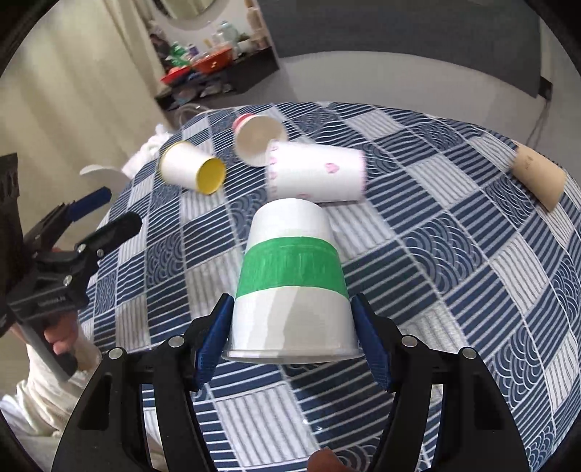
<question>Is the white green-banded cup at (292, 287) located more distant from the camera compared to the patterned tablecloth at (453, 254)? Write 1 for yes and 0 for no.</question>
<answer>0</answer>
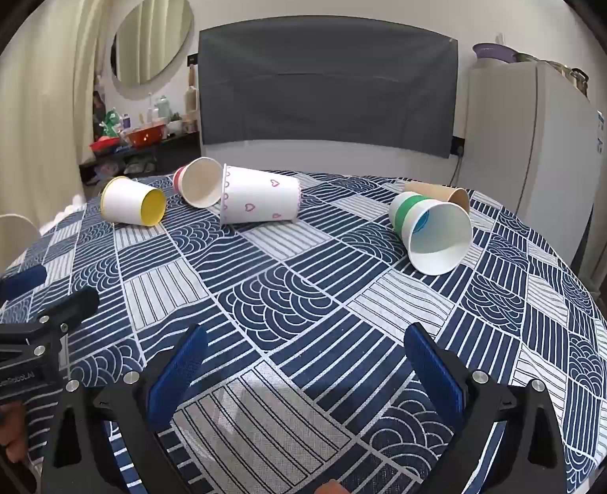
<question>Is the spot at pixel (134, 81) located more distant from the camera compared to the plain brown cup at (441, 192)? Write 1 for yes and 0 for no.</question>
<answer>1</answer>
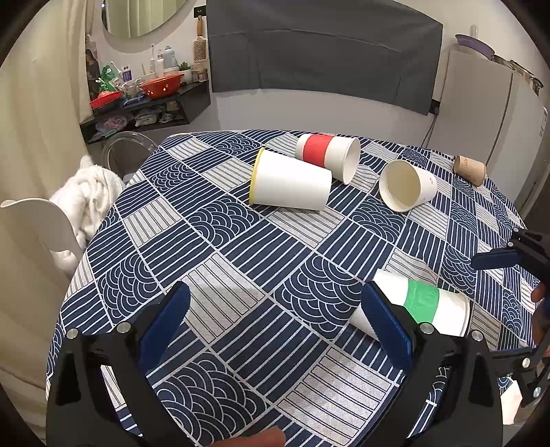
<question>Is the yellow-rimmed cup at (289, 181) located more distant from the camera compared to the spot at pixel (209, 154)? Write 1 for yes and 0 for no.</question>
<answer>0</answer>
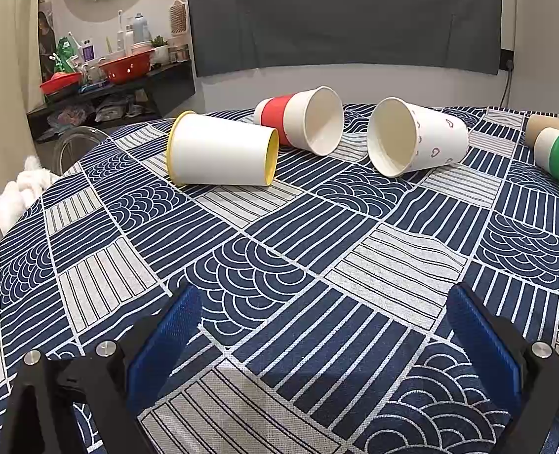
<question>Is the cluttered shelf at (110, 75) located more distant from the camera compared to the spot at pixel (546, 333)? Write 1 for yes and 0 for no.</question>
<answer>1</answer>
